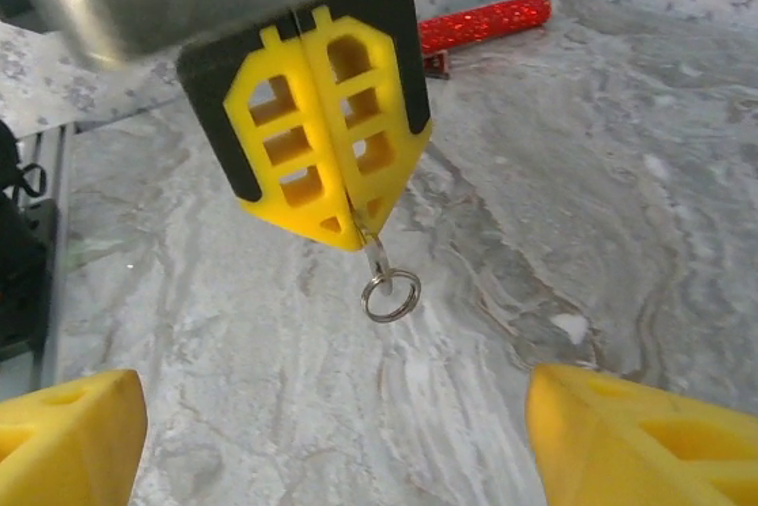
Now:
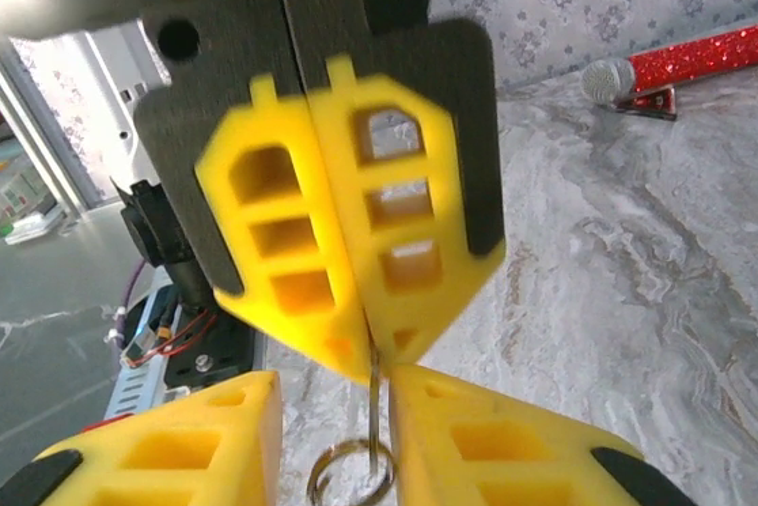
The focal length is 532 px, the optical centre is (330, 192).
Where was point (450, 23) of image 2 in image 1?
moved
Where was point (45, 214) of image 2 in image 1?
out of view
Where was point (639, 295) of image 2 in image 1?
[416, 223]
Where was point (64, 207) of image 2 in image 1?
out of view
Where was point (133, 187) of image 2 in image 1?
out of view
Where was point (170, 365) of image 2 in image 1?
out of view
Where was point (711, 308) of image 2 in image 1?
[469, 225]
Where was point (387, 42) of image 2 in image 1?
moved
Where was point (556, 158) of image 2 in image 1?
hidden
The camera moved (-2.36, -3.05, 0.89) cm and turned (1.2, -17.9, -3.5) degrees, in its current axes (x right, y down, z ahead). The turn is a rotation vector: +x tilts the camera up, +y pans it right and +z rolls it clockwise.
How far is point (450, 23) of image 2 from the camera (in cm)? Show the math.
Match in image 1: it moved, so can't triangulate
Estimated depth: about 6.9 cm
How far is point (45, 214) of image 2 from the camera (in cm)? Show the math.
Match in image 1: out of view, so can't triangulate
Estimated depth: about 74.1 cm
